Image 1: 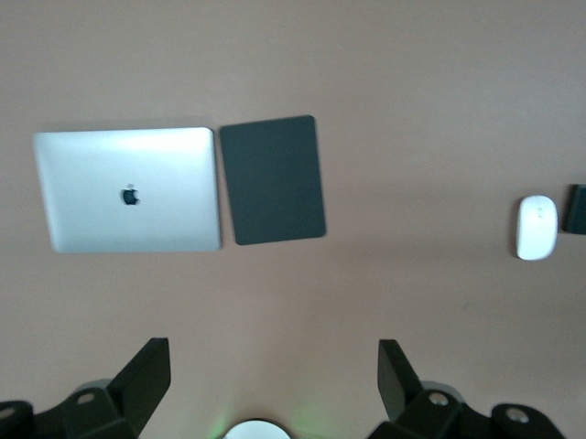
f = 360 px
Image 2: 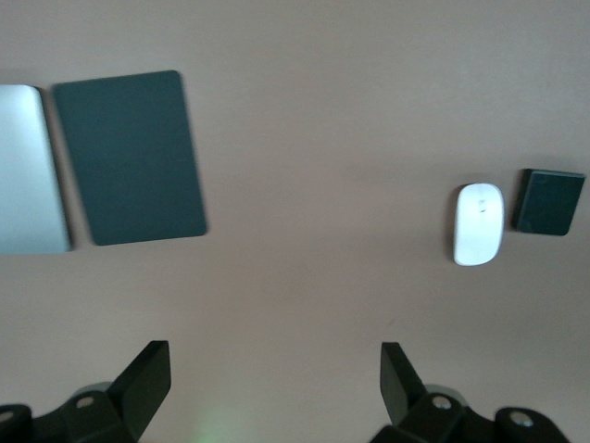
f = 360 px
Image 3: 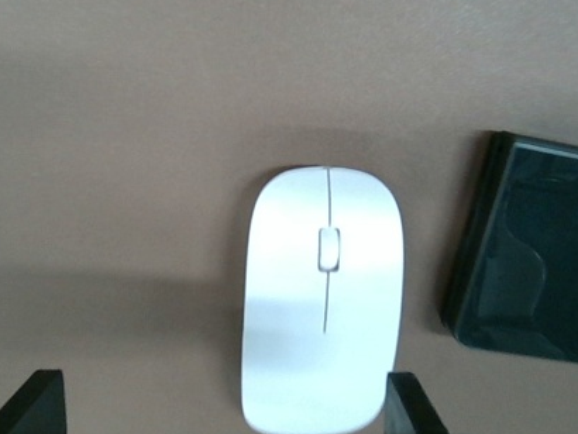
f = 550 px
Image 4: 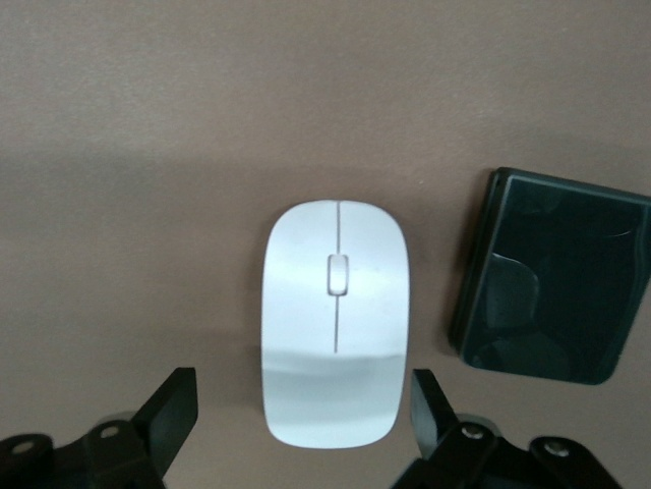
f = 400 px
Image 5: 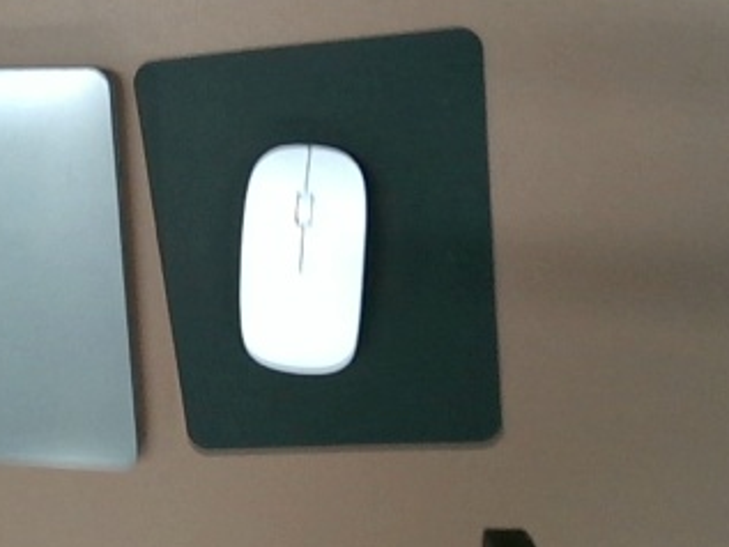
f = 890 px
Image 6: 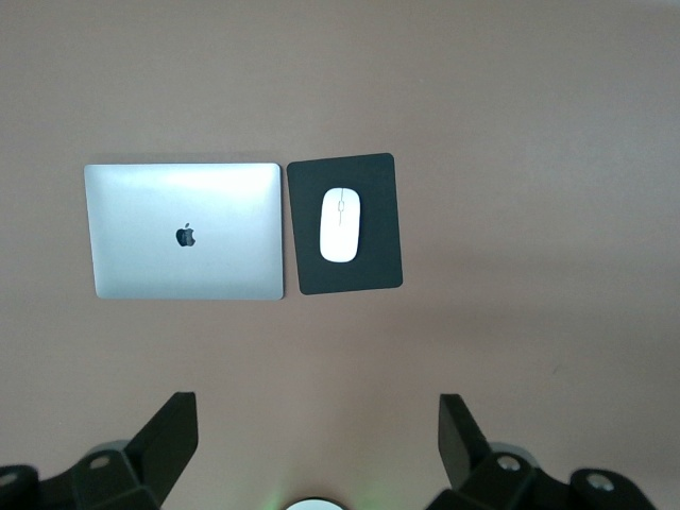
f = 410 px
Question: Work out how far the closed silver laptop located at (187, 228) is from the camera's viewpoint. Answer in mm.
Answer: about 639 mm

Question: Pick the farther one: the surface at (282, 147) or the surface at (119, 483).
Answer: the surface at (282, 147)

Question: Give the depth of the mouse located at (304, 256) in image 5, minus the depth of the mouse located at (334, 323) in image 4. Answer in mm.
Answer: 272 mm

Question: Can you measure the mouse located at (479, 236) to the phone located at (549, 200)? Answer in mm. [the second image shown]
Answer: about 103 mm

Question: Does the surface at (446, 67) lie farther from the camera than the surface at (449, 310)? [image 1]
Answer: nope

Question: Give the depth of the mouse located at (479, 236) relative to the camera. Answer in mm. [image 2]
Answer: about 465 mm

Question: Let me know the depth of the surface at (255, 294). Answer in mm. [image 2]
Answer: about 508 mm

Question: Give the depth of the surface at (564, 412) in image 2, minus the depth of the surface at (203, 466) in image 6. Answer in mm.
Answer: -144 mm

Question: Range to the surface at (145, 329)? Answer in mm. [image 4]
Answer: about 170 mm

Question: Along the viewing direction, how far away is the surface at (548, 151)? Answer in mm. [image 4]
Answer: about 161 mm

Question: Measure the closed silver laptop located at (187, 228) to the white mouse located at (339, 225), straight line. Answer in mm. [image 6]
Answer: about 237 mm

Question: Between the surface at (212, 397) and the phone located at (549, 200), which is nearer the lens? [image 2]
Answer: the phone located at (549, 200)

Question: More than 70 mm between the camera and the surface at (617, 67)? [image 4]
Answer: yep

